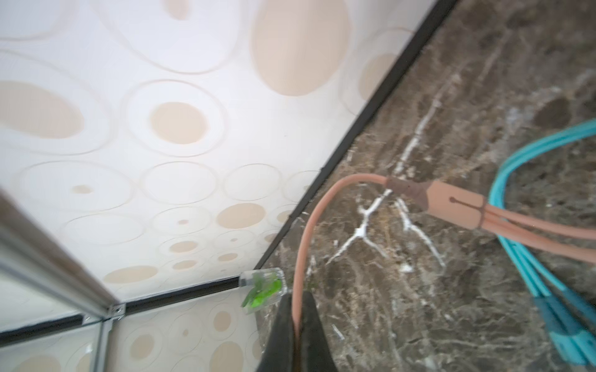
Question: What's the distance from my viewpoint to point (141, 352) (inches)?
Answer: I'd estimate 23.7 in.

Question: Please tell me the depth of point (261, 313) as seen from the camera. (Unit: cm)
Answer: Its depth is about 64.6 cm.

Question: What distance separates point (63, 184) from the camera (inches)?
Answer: It's 9.9 in away.

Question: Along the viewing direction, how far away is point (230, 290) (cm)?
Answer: About 78.0 cm.

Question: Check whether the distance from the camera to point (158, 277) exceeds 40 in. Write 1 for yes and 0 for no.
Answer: 0

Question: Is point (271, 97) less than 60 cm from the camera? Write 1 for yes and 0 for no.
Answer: 1

